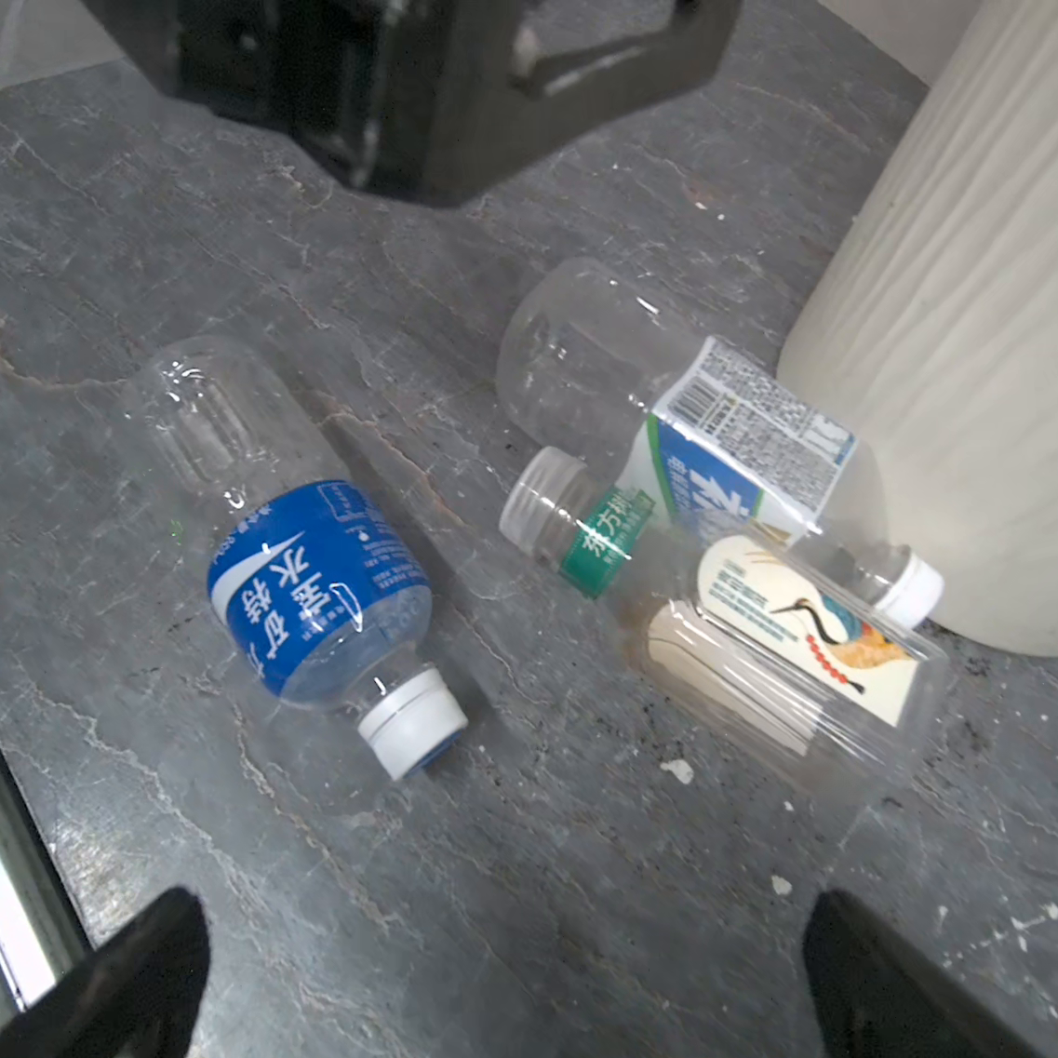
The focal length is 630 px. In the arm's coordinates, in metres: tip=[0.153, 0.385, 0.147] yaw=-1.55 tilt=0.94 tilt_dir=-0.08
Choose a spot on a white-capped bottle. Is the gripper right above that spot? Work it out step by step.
White-capped bottle: at (616, 381)
Going straight down, the gripper lands at: (448, 902)
Error right in the picture ≈ 0.055 m
Error up in the picture ≈ 0.169 m
Picture right, in the arm's axes = (cos(yaw), sin(yaw)) = (cos(-1.55), sin(-1.55)) = (0.021, -1.000)
Picture up, in the arm's axes = (-sin(yaw), cos(yaw)) = (1.000, 0.021)
Move = error right · picture right + error up · picture up = 0.055 · (0.021, -1.000) + 0.169 · (1.000, 0.021) = (0.170, -0.051) m
Goal = tip + move = (0.153, 0.385) + (0.170, -0.051) = (0.323, 0.334) m
Length of the move = √(0.170² + (-0.051)²) = 0.177 m
Lined up (within 0.02 m)? 0.177 ≥ 0.02, so no
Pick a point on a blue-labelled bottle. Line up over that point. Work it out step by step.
Blue-labelled bottle: at (318, 583)
Going straight down, the gripper lands at: (448, 902)
Error right in the picture ≈ -0.047 m
Error up in the picture ≈ 0.081 m
Picture right, in the arm's axes = (cos(yaw), sin(yaw)) = (cos(-1.55), sin(-1.55)) = (0.021, -1.000)
Picture up, in the arm's axes = (-sin(yaw), cos(yaw)) = (1.000, 0.021)
Move = error right · picture right + error up · picture up = -0.047 · (0.021, -1.000) + 0.081 · (1.000, 0.021) = (0.080, 0.049) m
Goal = tip + move = (0.153, 0.385) + (0.080, 0.049) = (0.233, 0.434) m
Length of the move = √(0.080² + 0.049²) = 0.094 m
Lined up already (within 0.02 m)? 0.094 ≥ 0.02, so no
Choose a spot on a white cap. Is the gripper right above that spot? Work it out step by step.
White cap: at (417, 718)
Going straight down, the gripper lands at: (448, 902)
Error right in the picture ≈ -0.015 m
Error up in the picture ≈ 0.047 m
Picture right, in the arm's axes = (cos(yaw), sin(yaw)) = (cos(-1.55), sin(-1.55)) = (0.021, -1.000)
Picture up, in the arm's axes = (-sin(yaw), cos(yaw)) = (1.000, 0.021)
Move = error right · picture right + error up · picture up = -0.015 · (0.021, -1.000) + 0.047 · (1.000, 0.021) = (0.047, 0.016) m
Goal = tip + move = (0.153, 0.385) + (0.047, 0.016) = (0.200, 0.401) m
Length of the move = √(0.047² + 0.016²) = 0.050 m
Lined up (within 0.02 m)? 0.050 ≥ 0.02, so no
